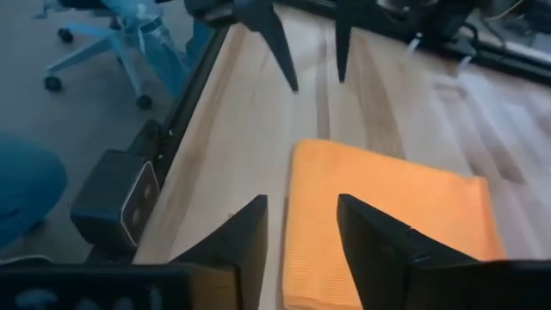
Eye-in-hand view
With the gripper as reference, the cloth at (435, 199) sits to the right.
The cloth at (435, 199) lies ahead of the gripper tips, along the gripper axis, by 16.0 centimetres.
